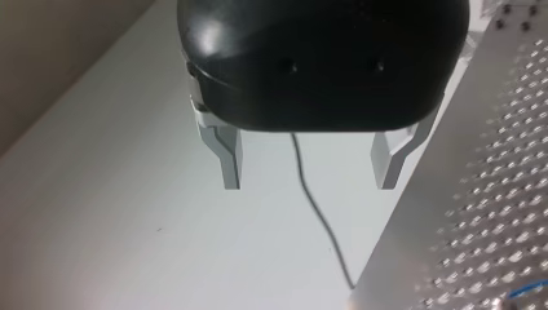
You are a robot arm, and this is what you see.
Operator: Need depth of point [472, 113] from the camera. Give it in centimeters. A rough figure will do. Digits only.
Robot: 44
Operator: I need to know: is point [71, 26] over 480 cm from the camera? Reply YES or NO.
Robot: NO
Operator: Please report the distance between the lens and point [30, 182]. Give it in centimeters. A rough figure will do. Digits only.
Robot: 178
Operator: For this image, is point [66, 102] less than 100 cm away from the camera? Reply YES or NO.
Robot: NO
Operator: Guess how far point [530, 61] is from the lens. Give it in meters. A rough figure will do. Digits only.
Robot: 0.46
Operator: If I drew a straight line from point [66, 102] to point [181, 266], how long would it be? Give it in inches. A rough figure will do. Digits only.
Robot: 53
